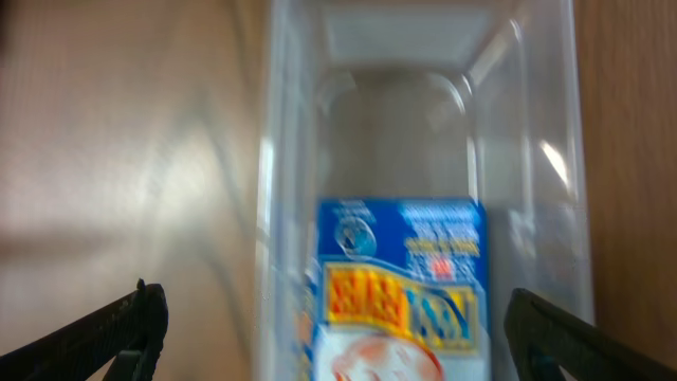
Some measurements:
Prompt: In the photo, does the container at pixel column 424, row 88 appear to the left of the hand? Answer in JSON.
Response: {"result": false}

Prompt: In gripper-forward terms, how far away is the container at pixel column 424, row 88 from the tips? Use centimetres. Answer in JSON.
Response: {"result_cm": 18.6}

